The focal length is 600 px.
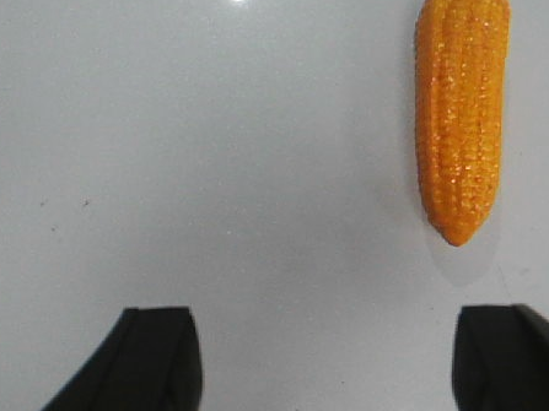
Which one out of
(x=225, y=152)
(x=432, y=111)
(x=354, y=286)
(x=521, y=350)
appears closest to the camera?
(x=521, y=350)

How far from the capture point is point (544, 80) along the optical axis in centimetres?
32.4

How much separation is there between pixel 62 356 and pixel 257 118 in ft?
0.515

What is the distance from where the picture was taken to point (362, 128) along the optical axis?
326mm

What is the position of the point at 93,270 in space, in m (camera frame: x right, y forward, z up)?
(-0.093, 0.320, -0.033)

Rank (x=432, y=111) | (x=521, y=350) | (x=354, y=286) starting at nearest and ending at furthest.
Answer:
(x=521, y=350), (x=432, y=111), (x=354, y=286)

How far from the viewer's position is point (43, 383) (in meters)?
0.310

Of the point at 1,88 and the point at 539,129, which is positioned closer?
the point at 539,129

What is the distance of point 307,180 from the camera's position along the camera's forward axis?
12.68 inches

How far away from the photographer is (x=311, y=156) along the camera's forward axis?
32.5cm

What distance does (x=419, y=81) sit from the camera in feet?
0.990

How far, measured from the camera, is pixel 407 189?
1.040 ft

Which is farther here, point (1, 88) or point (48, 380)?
point (1, 88)

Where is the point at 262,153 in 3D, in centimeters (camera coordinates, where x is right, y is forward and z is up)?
(-0.7, 32.7, 2.8)

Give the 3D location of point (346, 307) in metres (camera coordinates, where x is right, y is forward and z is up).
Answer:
(0.037, 0.306, -0.052)

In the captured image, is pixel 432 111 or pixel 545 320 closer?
pixel 545 320

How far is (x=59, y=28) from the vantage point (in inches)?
13.82

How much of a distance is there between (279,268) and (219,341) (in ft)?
0.155

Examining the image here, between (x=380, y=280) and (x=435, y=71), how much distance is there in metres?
0.108

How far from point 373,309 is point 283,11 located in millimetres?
175

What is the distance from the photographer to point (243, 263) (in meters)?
0.315

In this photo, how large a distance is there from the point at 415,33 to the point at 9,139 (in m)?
0.225
